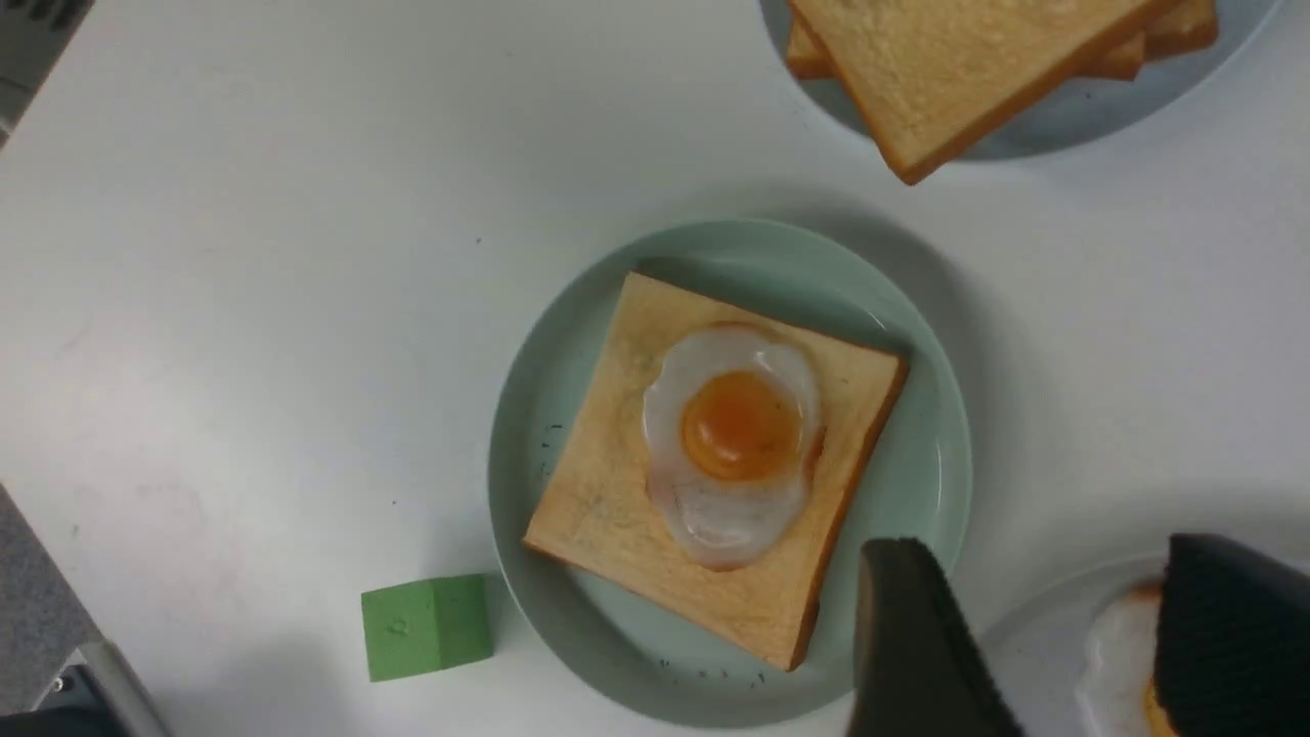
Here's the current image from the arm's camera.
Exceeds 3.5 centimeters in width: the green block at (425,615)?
Yes.
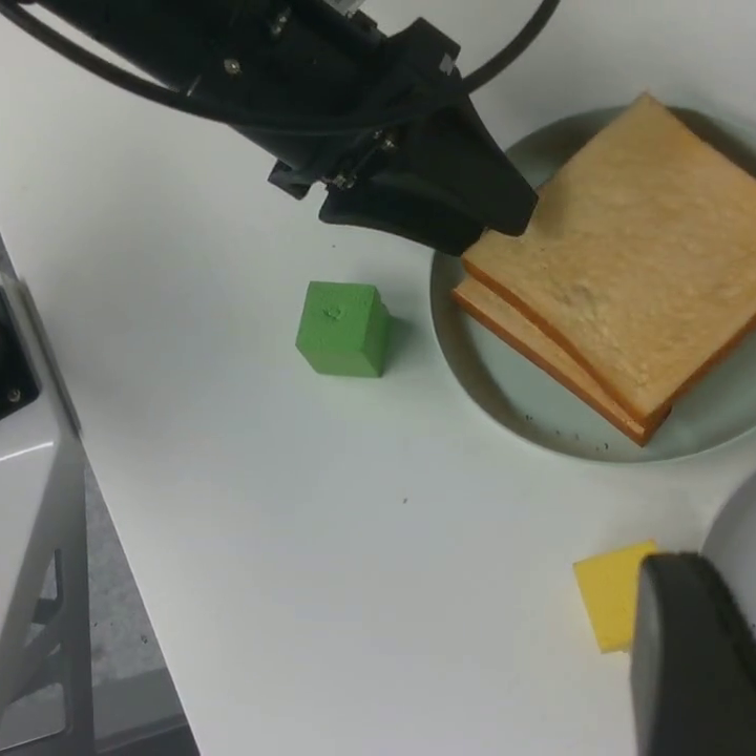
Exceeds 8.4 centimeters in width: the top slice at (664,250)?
Yes.
